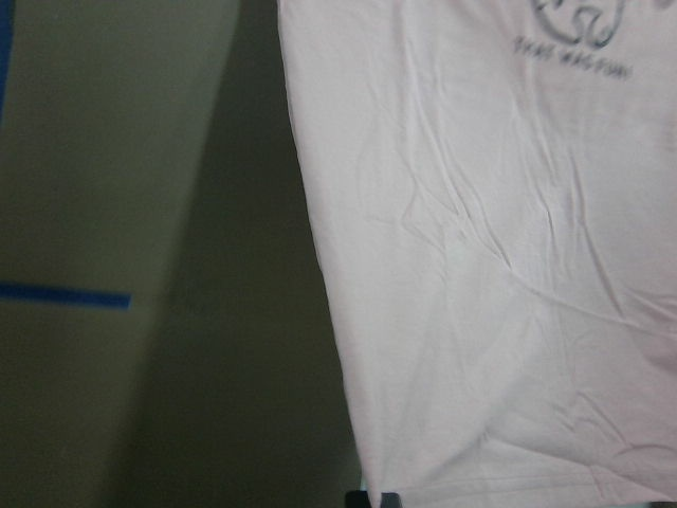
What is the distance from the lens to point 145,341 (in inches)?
12.79

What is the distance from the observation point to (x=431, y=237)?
0.28m

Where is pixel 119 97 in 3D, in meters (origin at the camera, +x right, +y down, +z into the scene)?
(-0.142, -0.103, 0.318)

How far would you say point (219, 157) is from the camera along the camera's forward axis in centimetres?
33.3

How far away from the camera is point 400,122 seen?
290 mm

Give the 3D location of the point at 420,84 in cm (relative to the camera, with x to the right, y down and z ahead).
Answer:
(5.0, -10.6, 30.2)

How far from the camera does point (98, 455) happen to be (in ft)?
1.06

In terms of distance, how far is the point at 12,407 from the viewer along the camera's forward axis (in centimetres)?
30.9

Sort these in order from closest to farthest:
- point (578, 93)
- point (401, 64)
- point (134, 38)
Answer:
point (401, 64) < point (134, 38) < point (578, 93)

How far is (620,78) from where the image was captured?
0.35 meters

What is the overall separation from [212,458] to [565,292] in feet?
0.86

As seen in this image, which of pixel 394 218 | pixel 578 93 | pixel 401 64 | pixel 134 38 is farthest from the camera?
pixel 578 93

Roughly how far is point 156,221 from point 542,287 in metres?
0.25

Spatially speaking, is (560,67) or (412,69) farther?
(560,67)

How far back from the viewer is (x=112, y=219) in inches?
12.52

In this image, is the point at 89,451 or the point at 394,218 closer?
the point at 394,218

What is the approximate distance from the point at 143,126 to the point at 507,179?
239 mm

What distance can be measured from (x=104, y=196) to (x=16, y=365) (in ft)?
0.39

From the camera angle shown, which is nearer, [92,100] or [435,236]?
[435,236]

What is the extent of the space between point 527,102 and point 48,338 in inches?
13.74

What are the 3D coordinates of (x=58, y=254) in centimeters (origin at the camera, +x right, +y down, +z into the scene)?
(-17.7, -0.2, 31.1)

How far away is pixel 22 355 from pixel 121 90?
7.06 inches

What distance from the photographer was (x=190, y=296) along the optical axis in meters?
0.33
